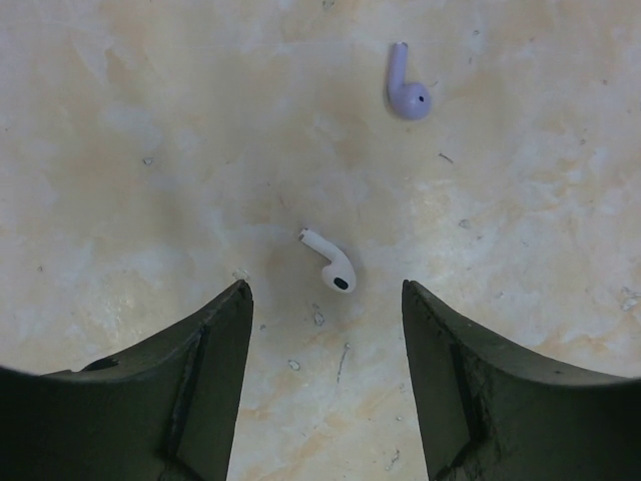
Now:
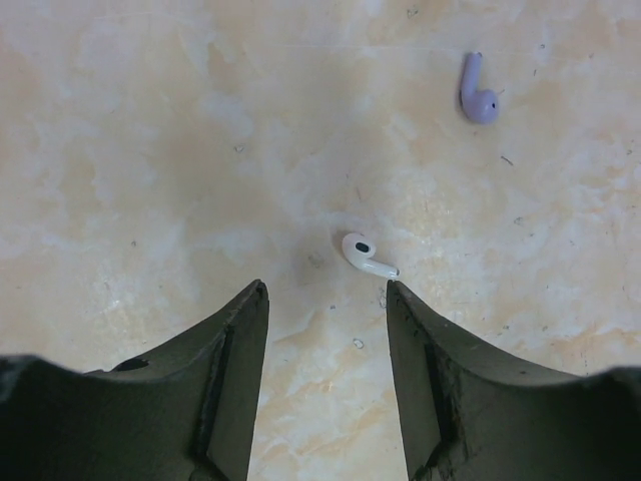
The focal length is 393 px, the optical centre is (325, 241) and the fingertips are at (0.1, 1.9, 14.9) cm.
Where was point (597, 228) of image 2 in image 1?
[552, 227]
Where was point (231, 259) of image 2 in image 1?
[148, 280]
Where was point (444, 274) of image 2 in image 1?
[383, 284]
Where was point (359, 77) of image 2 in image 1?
[275, 77]
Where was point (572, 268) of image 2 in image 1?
[527, 271]
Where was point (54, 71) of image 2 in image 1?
out of view
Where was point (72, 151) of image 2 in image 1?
out of view
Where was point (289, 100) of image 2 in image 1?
[200, 106]
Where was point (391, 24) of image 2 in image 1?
[306, 18]
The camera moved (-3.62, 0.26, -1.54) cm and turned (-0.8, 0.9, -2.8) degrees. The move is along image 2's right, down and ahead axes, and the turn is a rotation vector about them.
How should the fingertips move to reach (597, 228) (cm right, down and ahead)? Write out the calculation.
Same point in image 1: (552, 227)
Lens distortion: small
Corrected for the turn = (552, 227) rotated by (0.8, -0.9, 2.8) degrees = (544, 233)
Parallax in x = 544 - 597 = -53 px
Pixels from centre = 544 - 325 = 219 px
Depth = (focal length * move right - pixels from centre * move ahead) / parallax = (393 * (-3.62) - 219 * (-1.54)) / (-53) = (-1422.66 - (-337.26)) / (-53) = -1085.4 / (-53) = 20.5 cm
Right of the camera: about 14.4 cm
Down from the camera: about -0.6 cm
Offset = (right, down, depth) - fingertips = (14.4, -0.6, 20.5) - (0.1, 1.9, 14.9) = (14.3, -2.5, 5.6) cm
Between the fingers? no
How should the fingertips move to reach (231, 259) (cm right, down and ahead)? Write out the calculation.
Same point in image 1: (148, 280)
Lens distortion: small
Corrected for the turn = (148, 280) rotated by (0.8, -0.9, 2.8) degrees = (139, 266)
Parallax in x = 139 - 231 = -92 px
Pixels from centre = 139 - 325 = -186 px
Depth = (focal length * move right - pixels from centre * move ahead) / parallax = (393 * (-3.62) - (-186) * (-1.54)) / (-92) = (-1422.66 - 286.44) / (-92) = -1709.1 / (-92) = 18.6 cm
Right of the camera = (x - centre x) * depth / focal length = (231 - 325) * 18.6 / 393 = -4.4 cm
Down from the camera = (y - centre y) * depth / focal length = (259 - 241) * 18.6 / 393 = 0.9 cm
Offset = (right, down, depth) - fingertips = (-4.4, 0.9, 18.6) - (0.1, 1.9, 14.9) = (-4.5, -1.0, 3.7) cm
Between the fingers? no
